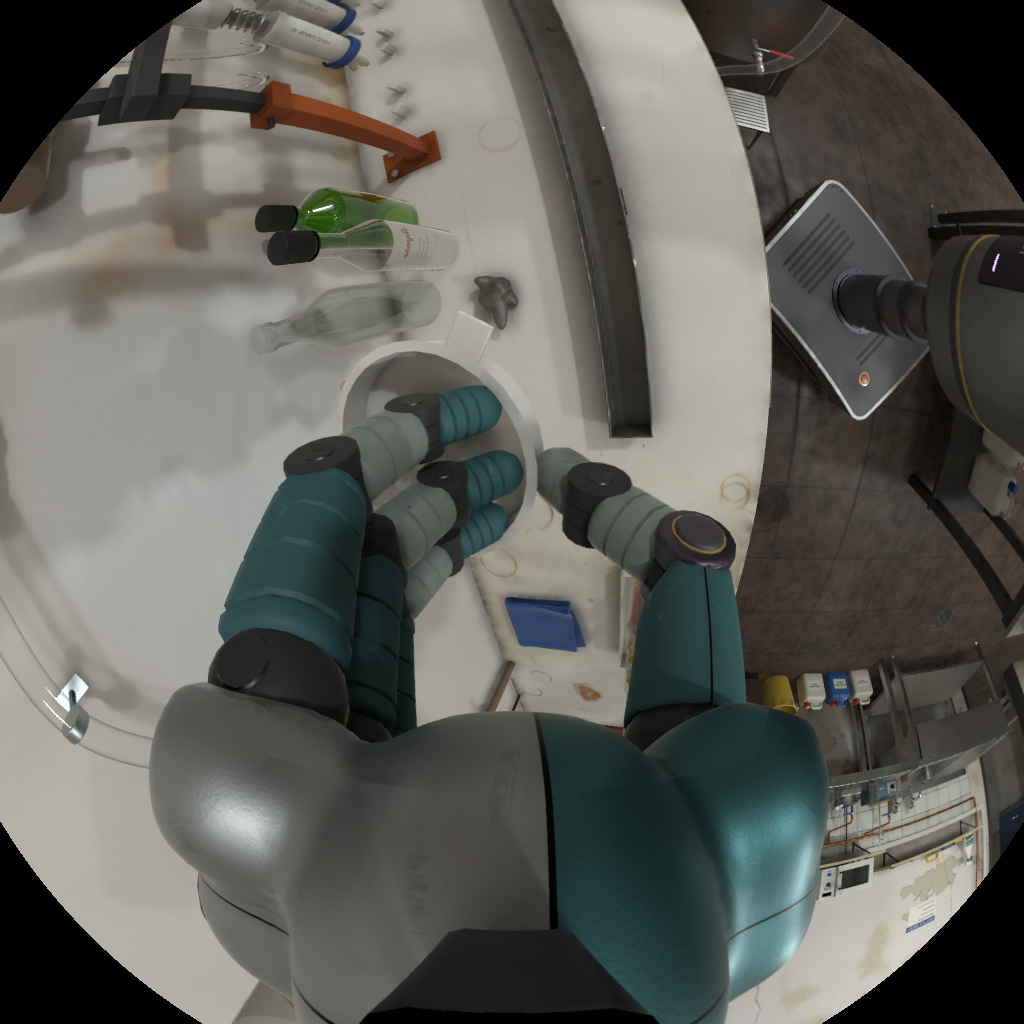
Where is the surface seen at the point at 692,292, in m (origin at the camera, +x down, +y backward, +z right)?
(-0.282, -0.364, 0.232)

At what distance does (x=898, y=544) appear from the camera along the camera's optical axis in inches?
42.60

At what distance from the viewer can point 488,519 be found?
0.683ft

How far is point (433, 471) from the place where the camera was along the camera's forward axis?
0.566 feet

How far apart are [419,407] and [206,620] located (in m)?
0.34

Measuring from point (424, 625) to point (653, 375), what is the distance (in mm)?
570

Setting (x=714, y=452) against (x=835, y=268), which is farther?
(x=835, y=268)

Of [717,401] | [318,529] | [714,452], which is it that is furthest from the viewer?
[714,452]

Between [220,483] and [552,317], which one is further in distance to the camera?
[552,317]

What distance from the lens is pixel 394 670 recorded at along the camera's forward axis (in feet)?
0.33

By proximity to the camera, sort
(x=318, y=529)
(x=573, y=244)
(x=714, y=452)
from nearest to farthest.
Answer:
1. (x=318, y=529)
2. (x=573, y=244)
3. (x=714, y=452)

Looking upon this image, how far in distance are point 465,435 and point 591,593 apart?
24.05 inches

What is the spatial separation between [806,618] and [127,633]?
8.229ft

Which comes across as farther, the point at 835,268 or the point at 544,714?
the point at 835,268

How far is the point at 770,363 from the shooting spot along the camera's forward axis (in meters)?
0.37

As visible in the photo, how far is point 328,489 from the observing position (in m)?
0.09

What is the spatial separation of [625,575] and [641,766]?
23.58 inches

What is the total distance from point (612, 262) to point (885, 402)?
1.48 meters

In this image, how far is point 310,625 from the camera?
60 mm

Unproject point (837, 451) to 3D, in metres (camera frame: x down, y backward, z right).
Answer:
(-0.253, -1.060, 1.364)

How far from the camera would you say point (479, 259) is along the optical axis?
1.408 ft

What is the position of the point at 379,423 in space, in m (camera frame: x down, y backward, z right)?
(-0.034, -0.130, -0.051)

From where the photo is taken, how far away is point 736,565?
0.56 meters
